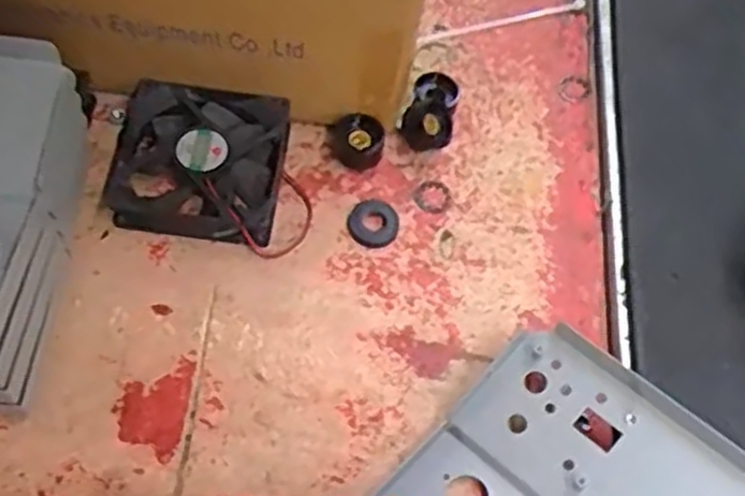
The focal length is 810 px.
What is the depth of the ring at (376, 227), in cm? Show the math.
Opposite edges: (345, 224), (399, 224)
Physical size ≈ 3.2 cm
Size in pixels = 399 - 345 = 54 px
Distance = focal length * physical size / size in pixels = 810 * 3.2 / 54 = 48.0 cm
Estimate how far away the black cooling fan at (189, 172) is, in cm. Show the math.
Opposite edges: (113, 155), (280, 179)
Physical size ≈ 10.1 cm
Size in pixels = sqrt((280 - 113)^2 + (179 - 155)^2) = 169 px
Distance = focal length * physical size / size in pixels = 810 * 10.1 / 169 = 48.4 cm
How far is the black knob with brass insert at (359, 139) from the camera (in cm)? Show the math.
Opposite edges: (357, 113), (357, 172)
Physical size ≈ 3.7 cm
Size in pixels = 172 - 113 = 59 px
Distance = focal length * physical size / size in pixels = 810 * 3.7 / 59 = 50.8 cm
